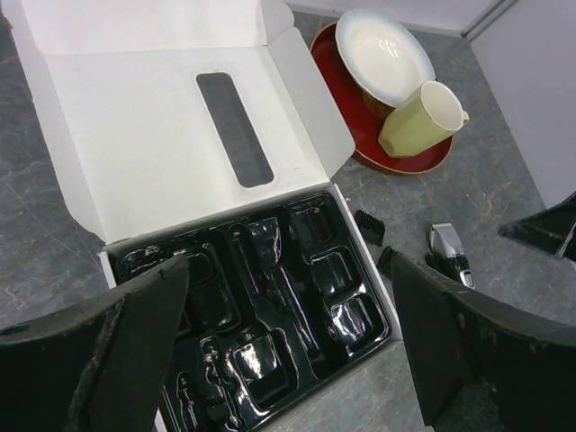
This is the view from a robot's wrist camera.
Query: How far does the TCP still need to travel forward to reach the level of the white cardboard box at column 145, row 170? I need it in cm. Digits only.
Result: 18
Query: The white cardboard box at column 145, row 170 - right of the hand or not?
Result: no
Query: how much further forward from the fingertips to the black moulded tray at column 284, row 310
I need it in cm. Digits only.
Result: 8
